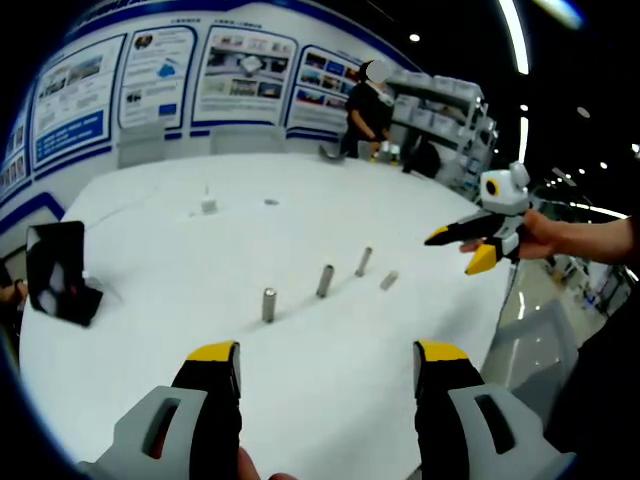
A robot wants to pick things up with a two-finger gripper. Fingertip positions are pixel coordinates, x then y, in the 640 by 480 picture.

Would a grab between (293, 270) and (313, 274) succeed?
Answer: No

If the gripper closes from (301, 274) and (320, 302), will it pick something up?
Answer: No

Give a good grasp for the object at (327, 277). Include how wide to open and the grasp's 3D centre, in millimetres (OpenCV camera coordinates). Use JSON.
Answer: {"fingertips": [[315, 270], [336, 296]], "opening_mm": 57, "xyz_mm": [3, 55, 305]}

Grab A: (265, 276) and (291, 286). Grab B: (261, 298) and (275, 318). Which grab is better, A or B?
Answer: B

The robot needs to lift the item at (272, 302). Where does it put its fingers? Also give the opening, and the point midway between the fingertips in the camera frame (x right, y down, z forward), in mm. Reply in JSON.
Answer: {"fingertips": [[253, 306], [284, 309]], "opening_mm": 39, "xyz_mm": [-67, 77, 247]}

